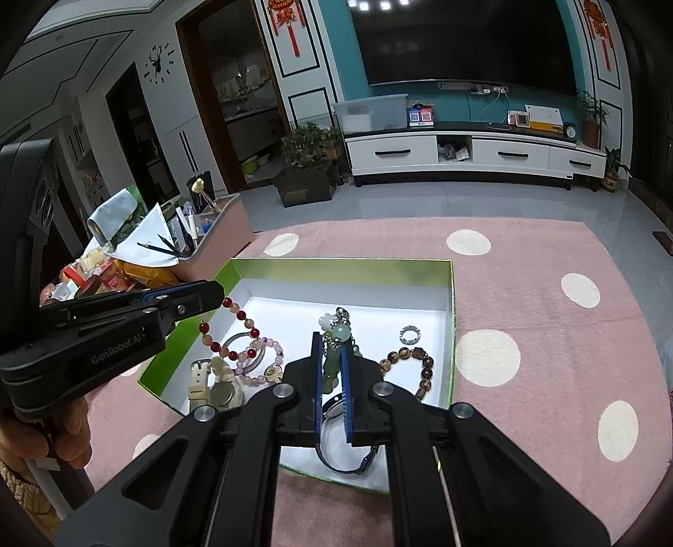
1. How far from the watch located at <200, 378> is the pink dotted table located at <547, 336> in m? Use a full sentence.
A straight line from the pink dotted table located at <547, 336> to the watch located at <200, 378> would be 0.4 metres long.
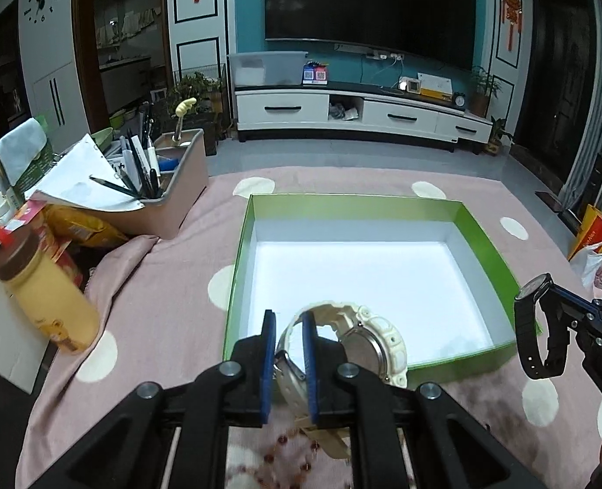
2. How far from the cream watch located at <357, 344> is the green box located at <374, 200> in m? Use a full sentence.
A straight line from the green box located at <374, 200> to the cream watch located at <357, 344> would be 0.2 metres long.
